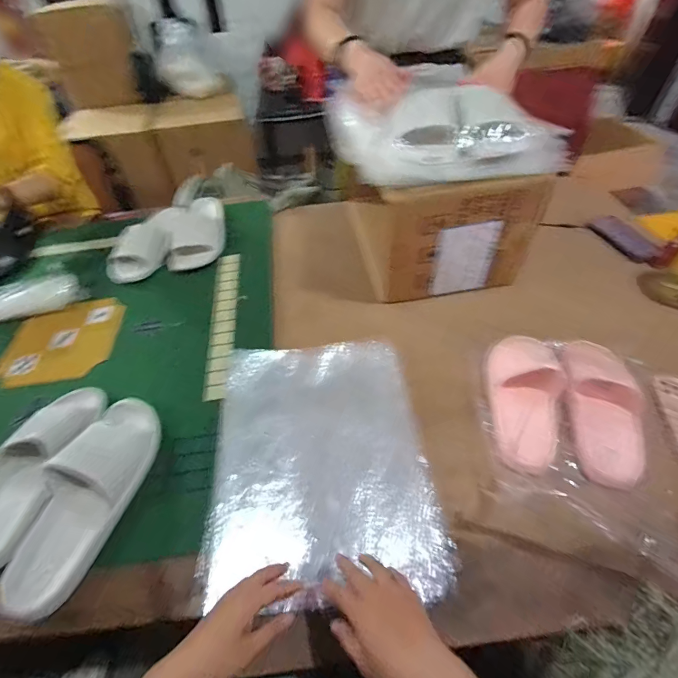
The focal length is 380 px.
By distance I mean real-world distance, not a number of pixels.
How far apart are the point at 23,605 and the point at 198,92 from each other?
83.64 inches

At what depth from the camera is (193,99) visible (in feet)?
6.106

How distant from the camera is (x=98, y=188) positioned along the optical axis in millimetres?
1113

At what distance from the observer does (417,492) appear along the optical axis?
53.2 cm

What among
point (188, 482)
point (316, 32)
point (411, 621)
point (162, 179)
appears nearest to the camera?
point (411, 621)

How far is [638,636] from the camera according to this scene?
42.8cm

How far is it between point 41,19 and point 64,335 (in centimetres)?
193.5

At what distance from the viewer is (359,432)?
0.599 meters

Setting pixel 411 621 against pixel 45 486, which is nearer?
pixel 411 621

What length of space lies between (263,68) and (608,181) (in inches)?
68.02

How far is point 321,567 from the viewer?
1.589 feet

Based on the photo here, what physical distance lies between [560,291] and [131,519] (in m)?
0.972

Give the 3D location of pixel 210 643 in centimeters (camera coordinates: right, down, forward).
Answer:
(-12.9, 30.6, 38.0)

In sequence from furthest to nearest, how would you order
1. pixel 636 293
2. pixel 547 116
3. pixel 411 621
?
pixel 547 116
pixel 636 293
pixel 411 621

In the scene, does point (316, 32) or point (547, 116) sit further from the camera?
point (547, 116)

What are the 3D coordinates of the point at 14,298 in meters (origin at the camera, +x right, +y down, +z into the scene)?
(-0.669, -0.084, 0.780)

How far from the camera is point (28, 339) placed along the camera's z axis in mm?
748

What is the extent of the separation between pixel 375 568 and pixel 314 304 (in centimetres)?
52.4

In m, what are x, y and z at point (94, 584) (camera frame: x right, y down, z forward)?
(-0.309, 0.311, 0.479)

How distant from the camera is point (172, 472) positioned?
0.562 meters

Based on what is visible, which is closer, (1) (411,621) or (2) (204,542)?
(1) (411,621)

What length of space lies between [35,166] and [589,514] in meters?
1.319

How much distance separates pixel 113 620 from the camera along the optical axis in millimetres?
457
